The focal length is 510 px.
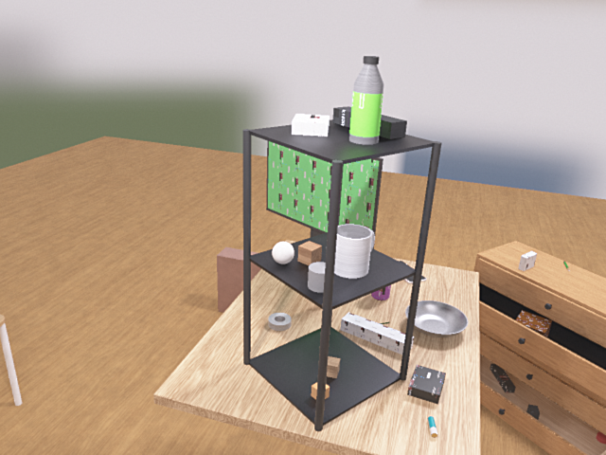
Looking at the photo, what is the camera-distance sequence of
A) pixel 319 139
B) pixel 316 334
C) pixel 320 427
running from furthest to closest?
1. pixel 316 334
2. pixel 320 427
3. pixel 319 139

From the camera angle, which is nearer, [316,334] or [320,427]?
[320,427]

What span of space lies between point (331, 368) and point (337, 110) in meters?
0.617

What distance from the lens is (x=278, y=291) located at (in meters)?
1.654

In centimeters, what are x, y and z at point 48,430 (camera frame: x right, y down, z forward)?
(-109.1, 87.2, 219.8)

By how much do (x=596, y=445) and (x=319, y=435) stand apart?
1.753 meters

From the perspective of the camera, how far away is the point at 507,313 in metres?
2.493

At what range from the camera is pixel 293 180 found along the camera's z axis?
5.980 feet

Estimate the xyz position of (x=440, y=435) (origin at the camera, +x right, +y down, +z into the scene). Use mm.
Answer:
(300, 452, 1114)

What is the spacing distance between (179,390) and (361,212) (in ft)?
2.531

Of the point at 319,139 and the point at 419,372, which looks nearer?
the point at 319,139

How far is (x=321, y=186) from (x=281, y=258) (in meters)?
0.635

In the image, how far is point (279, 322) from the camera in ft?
4.773

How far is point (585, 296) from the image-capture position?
2.175 metres

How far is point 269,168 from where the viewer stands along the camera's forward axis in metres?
1.897

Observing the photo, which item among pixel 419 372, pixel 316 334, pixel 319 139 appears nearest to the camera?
pixel 319 139

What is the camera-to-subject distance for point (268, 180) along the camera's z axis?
6.293ft

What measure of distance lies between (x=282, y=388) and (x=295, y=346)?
16.9cm

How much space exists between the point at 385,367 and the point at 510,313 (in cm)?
143.1

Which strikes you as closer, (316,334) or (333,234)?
(333,234)

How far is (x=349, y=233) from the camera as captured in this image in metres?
1.166

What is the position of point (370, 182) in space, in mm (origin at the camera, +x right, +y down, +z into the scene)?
(209, -139, 1578)

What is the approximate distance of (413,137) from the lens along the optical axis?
1.079 meters
